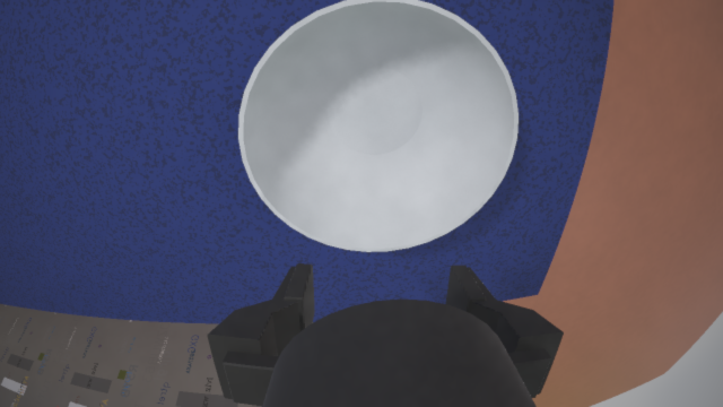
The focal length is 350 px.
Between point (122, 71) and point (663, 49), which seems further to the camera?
point (663, 49)

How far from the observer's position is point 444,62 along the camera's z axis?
211mm

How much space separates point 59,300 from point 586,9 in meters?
0.723

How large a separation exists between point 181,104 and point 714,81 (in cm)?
201.1

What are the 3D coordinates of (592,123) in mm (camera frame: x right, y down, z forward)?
(205, -71, 255)

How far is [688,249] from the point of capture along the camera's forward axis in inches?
64.77

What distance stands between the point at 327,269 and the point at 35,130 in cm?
33.2

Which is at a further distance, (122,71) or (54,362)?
(54,362)

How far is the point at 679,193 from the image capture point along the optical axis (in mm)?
1342

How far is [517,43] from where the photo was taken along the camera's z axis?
0.217 meters

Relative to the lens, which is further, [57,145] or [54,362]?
[54,362]

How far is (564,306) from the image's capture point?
5.945ft

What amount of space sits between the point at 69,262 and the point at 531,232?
54.8cm

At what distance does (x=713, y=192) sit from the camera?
1358mm

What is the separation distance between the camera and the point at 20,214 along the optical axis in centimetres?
28.0

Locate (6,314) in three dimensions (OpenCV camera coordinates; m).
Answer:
(-1.168, 0.366, 0.667)

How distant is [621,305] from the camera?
1.920 meters
